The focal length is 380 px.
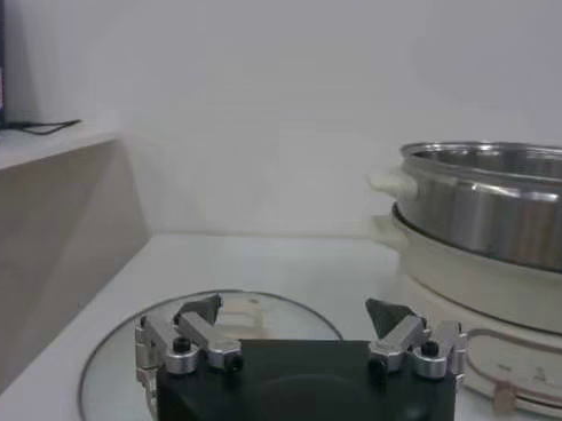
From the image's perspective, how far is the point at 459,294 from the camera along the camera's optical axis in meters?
0.349

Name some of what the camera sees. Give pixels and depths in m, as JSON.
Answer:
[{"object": "cover", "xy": [117, 381], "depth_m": 0.374}]

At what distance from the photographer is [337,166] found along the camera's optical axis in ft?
2.426

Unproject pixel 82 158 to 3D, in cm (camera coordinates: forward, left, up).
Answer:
(73.8, 39.0, 10.2)

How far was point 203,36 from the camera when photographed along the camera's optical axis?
686mm

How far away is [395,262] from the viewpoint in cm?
66.5

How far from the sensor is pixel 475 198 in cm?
32.0

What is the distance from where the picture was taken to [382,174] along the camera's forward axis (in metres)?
0.430

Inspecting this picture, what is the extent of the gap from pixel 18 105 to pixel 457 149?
2.559 feet

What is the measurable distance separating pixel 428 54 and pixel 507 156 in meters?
0.276

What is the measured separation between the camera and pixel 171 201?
0.758m

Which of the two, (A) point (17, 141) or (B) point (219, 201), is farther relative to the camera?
(B) point (219, 201)

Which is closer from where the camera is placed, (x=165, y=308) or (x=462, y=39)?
(x=165, y=308)

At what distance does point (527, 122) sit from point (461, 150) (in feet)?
0.998

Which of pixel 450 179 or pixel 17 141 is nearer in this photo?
pixel 450 179

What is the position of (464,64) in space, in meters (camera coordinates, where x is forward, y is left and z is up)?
(0.695, -0.336, 0.267)

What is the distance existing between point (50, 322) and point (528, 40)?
1118 mm

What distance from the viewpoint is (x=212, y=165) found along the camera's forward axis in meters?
0.740
